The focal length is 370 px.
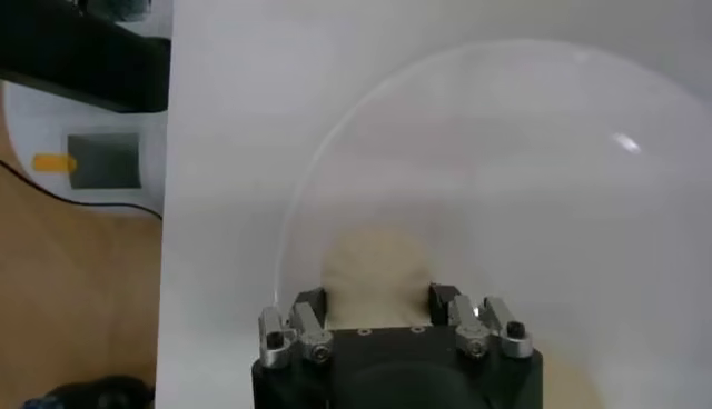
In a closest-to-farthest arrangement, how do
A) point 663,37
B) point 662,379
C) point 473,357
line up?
point 473,357 < point 662,379 < point 663,37

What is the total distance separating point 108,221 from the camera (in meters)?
1.003

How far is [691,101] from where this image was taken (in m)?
0.246

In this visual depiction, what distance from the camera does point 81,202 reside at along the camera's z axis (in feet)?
2.568

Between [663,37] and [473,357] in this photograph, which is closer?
[473,357]

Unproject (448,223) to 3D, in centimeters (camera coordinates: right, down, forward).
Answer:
(6.2, 0.9, 25.5)

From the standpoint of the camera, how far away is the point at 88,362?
3.243 ft

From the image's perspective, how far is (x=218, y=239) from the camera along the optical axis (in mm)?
265

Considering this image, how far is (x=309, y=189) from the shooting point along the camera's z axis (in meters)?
0.258

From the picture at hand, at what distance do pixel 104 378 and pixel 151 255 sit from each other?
0.356 metres

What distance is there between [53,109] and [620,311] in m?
1.033

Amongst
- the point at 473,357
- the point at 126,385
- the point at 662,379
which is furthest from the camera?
the point at 126,385

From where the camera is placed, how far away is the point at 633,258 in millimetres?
248

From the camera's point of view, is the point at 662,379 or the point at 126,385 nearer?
the point at 662,379

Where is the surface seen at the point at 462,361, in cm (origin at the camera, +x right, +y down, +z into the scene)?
(4.0, 5.9, 14.2)

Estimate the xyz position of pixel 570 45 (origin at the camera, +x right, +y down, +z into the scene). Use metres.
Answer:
(0.157, -0.124, 0.271)

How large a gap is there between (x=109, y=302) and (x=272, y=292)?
981 millimetres

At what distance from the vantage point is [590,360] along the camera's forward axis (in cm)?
24.4

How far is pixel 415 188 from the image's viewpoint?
25.6 cm

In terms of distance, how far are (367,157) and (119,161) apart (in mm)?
732

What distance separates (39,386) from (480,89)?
1.330 metres

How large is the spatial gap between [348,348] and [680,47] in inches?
12.66

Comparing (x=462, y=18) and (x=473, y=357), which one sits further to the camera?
(x=462, y=18)
